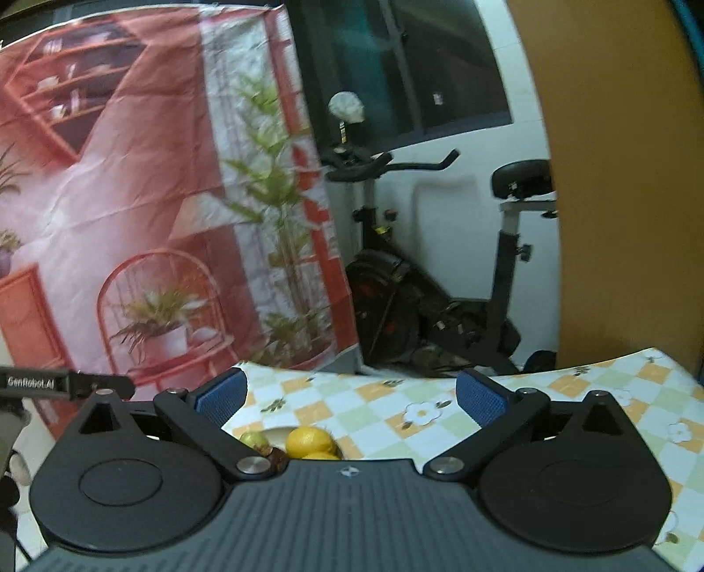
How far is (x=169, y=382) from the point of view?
2.873 ft

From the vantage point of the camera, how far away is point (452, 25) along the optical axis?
100.2 centimetres

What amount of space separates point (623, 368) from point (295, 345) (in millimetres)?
1012

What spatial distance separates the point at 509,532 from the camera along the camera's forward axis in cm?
3.6

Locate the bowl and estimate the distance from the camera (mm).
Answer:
(276, 433), 417 mm

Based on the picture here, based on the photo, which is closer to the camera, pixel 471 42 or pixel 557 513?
pixel 557 513

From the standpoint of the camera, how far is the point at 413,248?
4.849 ft

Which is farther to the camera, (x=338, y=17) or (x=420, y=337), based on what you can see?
(x=338, y=17)

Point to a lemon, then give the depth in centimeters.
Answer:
[307, 440], 34.9 centimeters

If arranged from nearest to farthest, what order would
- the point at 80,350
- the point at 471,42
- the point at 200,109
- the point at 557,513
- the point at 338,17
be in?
1. the point at 557,513
2. the point at 80,350
3. the point at 200,109
4. the point at 471,42
5. the point at 338,17

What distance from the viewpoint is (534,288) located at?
1083mm

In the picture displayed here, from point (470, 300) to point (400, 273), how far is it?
276mm

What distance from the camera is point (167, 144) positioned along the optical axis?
805 millimetres

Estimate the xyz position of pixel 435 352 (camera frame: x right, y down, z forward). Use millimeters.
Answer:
(371, 270, 1375)

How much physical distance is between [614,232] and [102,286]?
1159mm

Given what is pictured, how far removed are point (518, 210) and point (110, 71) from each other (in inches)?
50.28

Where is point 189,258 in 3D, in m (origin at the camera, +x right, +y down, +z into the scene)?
(-0.479, -0.093, 0.898)

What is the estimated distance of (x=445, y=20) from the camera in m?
1.016

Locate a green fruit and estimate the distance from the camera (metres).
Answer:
[254,438], 0.379 metres

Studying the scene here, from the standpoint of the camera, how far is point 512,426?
69mm
